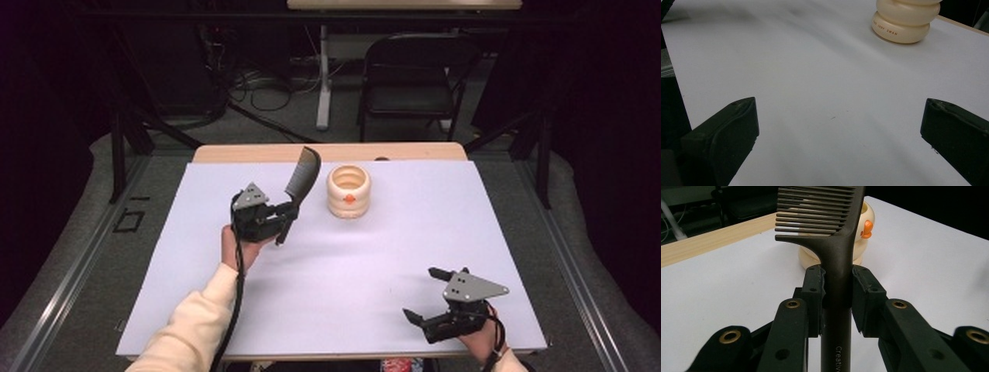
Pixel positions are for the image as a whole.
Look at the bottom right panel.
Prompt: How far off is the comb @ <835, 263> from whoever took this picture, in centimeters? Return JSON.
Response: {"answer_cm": 10}

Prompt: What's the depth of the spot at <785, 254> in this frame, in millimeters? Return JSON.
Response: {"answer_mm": 293}

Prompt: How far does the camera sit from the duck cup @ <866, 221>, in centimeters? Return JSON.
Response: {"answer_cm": 20}

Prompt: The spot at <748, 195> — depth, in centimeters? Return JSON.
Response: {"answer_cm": 100}

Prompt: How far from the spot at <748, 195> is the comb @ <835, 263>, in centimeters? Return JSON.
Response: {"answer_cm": 113}

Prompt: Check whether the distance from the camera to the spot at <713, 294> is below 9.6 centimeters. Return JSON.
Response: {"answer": false}

